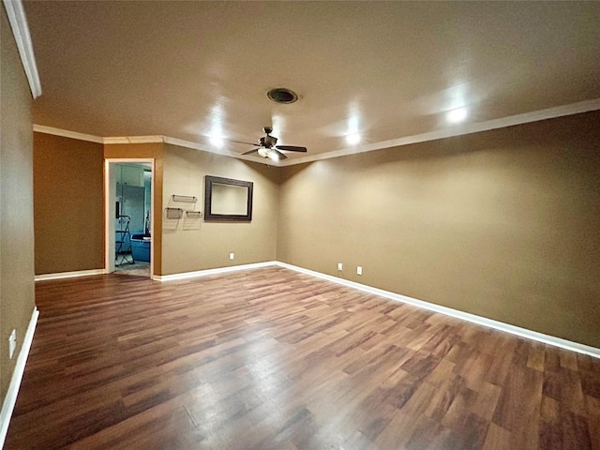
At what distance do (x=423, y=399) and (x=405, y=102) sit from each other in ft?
9.10

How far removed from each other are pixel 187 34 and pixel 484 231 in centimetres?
379

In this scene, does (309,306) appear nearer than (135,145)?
Yes

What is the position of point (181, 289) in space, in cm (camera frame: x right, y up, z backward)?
(-196, -106, -411)

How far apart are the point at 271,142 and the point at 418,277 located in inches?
118

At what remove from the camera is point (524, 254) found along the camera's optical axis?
9.69ft

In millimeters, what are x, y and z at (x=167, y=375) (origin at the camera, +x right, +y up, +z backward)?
(-1045, -1186, -1961)

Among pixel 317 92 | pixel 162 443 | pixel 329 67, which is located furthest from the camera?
pixel 317 92

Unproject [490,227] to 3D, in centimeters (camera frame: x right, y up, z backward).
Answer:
(244, -3, -318)

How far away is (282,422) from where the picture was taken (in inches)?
61.5

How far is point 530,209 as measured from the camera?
2.90 meters

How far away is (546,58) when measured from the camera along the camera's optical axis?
188 centimetres

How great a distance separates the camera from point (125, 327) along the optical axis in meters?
2.72

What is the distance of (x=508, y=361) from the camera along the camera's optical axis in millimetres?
2387

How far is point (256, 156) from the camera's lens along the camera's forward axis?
18.4 ft

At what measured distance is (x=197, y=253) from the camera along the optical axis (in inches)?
195

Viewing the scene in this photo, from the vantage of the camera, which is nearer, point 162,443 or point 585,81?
point 162,443

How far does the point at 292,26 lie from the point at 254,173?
4.26m

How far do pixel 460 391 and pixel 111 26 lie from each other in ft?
12.1

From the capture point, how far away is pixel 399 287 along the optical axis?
4.04 metres

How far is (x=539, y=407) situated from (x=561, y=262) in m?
1.72

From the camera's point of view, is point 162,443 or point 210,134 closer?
point 162,443

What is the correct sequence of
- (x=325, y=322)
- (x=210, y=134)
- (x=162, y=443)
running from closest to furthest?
(x=162, y=443) → (x=325, y=322) → (x=210, y=134)
